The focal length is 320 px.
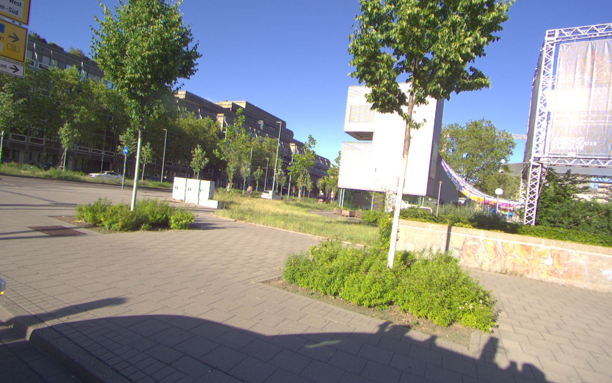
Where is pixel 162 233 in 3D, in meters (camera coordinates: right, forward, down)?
(-3.48, 7.84, 0.98)

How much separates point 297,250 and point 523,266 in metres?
5.28

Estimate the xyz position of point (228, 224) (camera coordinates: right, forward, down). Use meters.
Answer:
(-2.59, 10.78, 1.06)

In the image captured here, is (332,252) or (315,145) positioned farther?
(315,145)

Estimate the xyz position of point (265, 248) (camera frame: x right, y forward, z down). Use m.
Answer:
(-0.93, 7.42, 1.27)

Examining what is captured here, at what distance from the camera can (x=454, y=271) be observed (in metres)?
4.70

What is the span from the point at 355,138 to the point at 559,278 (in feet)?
108

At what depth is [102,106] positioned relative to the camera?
60.3 m

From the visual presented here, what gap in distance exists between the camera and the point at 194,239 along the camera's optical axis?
24.8 feet

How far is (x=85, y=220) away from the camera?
8384mm

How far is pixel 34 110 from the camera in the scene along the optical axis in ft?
153

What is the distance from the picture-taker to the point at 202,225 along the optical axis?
32.0ft

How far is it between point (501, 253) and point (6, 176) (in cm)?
3051

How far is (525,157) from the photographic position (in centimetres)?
1733

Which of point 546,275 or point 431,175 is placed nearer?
point 546,275

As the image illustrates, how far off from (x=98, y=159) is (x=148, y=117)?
67282mm

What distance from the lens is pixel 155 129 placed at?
67.2 meters

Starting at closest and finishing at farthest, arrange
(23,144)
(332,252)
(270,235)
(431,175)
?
(332,252) < (270,235) < (431,175) < (23,144)

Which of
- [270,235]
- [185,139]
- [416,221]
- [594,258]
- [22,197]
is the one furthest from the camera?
[185,139]

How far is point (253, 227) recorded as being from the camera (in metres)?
10.9

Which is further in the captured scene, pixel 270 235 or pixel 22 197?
pixel 22 197

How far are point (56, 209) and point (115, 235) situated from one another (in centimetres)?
459

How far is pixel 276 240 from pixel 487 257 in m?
5.30
